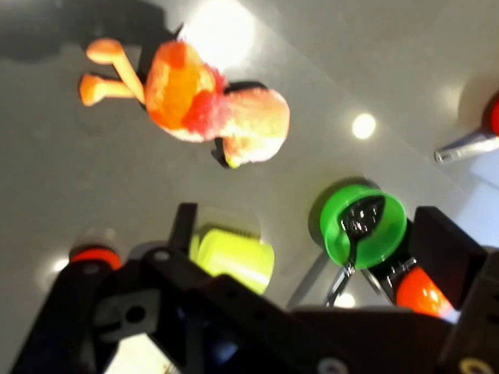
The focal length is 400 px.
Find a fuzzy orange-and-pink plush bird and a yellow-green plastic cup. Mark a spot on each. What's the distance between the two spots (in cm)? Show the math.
Fuzzy orange-and-pink plush bird: at (198, 113), depth ≈ 40.2 cm
Yellow-green plastic cup: at (229, 253), depth ≈ 51.5 cm
Offset across the image ≈ 16.5 cm
Depth offset = 51.5 - 40.2 = 11.3 cm
Straight-line distance = sqrt(offset across the image^2 + depth offset^2) = sqrt(16.5^2 + 11.3^2) = 20.0 cm
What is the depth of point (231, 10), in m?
0.439
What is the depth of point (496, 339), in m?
0.077
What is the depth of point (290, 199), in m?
0.558
